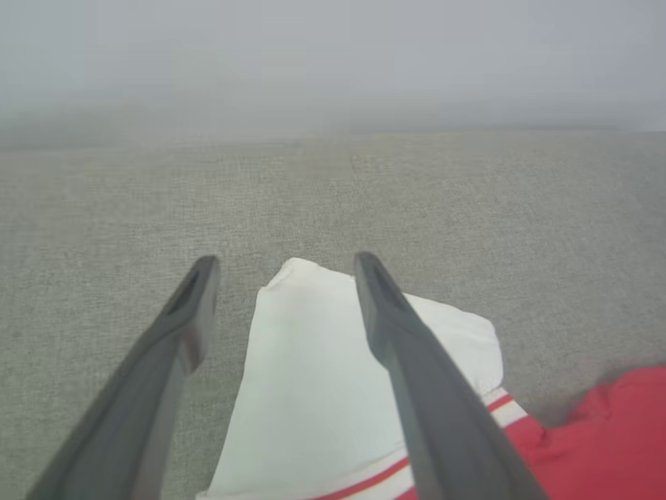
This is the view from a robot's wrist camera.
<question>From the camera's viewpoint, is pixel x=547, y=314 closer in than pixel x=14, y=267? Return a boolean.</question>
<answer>False</answer>
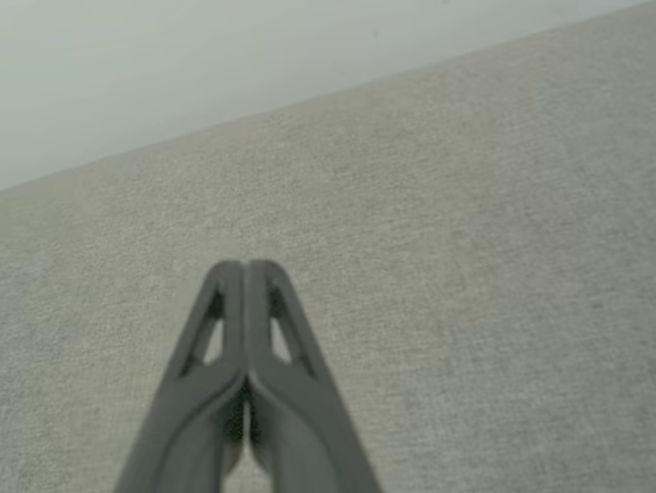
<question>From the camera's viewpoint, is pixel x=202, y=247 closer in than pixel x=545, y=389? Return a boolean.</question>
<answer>False</answer>
